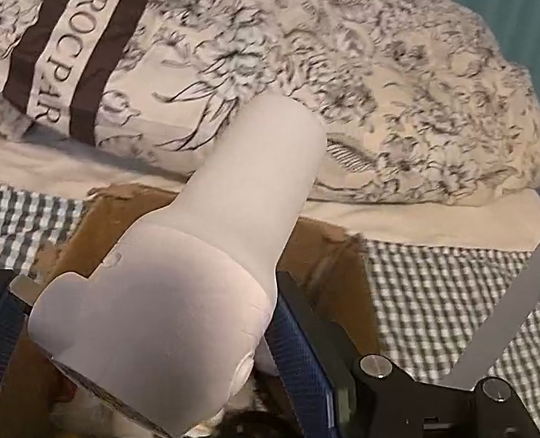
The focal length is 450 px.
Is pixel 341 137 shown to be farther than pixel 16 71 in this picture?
Yes

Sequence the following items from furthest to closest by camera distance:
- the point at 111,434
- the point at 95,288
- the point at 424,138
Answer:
the point at 424,138 > the point at 111,434 > the point at 95,288

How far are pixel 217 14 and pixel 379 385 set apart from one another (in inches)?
24.77

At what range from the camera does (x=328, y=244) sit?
0.385m

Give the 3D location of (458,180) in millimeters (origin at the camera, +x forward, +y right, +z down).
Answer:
(714, 325, -54)

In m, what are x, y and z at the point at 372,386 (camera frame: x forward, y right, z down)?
(0.081, 0.021, 0.032)

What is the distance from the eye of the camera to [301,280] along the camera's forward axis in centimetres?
41.4

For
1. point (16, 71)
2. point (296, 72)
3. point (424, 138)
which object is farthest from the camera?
point (424, 138)

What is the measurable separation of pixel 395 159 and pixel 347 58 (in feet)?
0.608

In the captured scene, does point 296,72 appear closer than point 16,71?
No

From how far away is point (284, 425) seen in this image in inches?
13.53

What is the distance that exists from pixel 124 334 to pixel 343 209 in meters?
0.603

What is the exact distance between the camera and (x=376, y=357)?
8.9cm

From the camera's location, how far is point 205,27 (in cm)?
56.3

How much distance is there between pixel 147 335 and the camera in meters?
0.083

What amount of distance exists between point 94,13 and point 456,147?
592 millimetres

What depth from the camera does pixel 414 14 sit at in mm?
845

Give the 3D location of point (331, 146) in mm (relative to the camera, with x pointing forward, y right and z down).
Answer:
(617, 87, -98)

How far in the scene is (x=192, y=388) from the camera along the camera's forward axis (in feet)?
0.281

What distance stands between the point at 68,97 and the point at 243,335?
19.55 inches

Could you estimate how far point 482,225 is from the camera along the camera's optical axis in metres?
0.733

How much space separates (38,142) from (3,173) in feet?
0.303

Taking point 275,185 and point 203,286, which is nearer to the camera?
point 203,286
